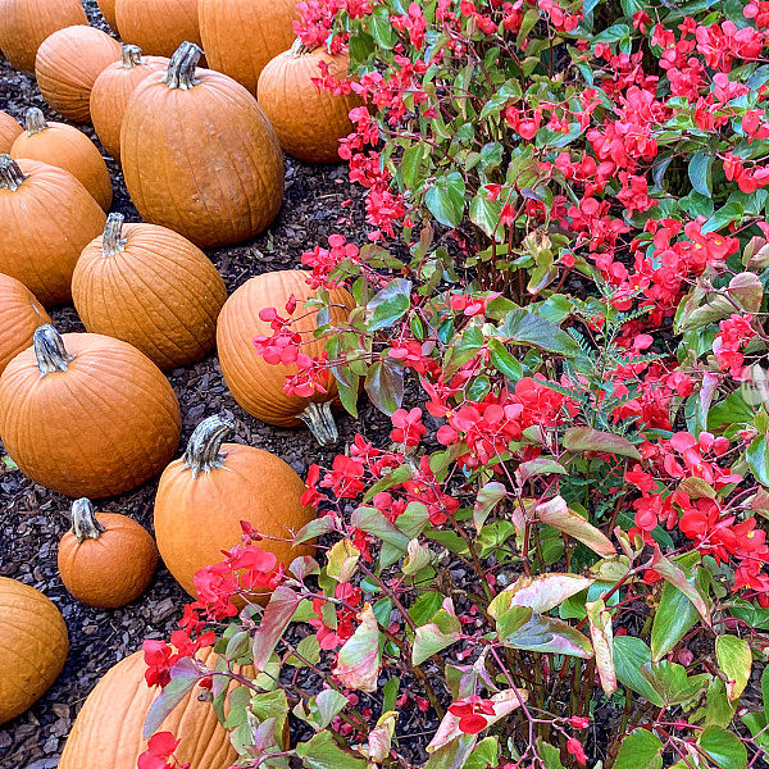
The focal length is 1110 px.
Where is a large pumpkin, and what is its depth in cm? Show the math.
Pixel: (200, 154)
Endpoints: (162, 77), (244, 239)
Size in pixels = sqrt((244 - 162)**2 + (239 - 77)**2) = 182 px
Physical size ~ 32.5 cm
Depth = focal length * physical size / size in pixels = 1110 * 32.5 / 182 = 198.2 cm
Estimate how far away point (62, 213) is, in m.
1.95
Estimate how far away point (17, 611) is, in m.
1.49
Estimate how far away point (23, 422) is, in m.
1.64
